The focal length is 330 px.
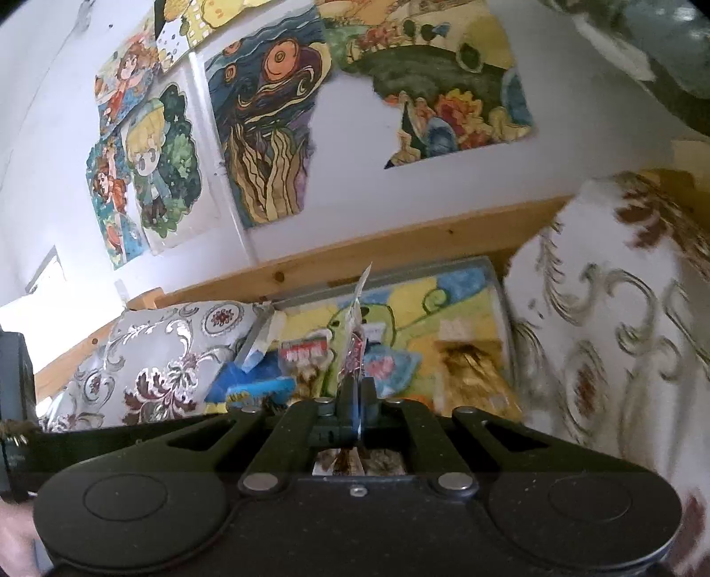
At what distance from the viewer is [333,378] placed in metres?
0.39

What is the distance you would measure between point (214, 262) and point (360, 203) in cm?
34.9

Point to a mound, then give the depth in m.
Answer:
(621, 311), 0.184 m

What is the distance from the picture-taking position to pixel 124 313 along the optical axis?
0.55 meters

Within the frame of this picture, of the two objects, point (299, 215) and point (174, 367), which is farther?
point (299, 215)

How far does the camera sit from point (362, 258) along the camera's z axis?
0.48m

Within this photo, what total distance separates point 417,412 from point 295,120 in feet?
1.76

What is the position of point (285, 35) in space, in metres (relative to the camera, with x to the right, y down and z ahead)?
(-0.126, -0.467, 0.420)

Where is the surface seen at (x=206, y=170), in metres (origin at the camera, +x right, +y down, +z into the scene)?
(-0.302, -0.269, 0.571)

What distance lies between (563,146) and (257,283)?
549 mm

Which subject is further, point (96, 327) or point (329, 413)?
point (96, 327)

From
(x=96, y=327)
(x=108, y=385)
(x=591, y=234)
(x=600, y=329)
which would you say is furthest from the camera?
(x=96, y=327)

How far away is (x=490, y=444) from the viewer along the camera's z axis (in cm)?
6.8

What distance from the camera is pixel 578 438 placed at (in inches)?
7.64

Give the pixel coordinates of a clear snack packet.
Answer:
(355, 342)

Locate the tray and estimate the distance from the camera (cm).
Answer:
(500, 310), 34.1 cm

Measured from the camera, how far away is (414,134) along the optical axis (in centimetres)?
44.8

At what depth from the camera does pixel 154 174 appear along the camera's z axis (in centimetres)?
61.4

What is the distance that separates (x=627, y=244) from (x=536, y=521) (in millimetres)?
260

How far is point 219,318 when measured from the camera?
505 millimetres
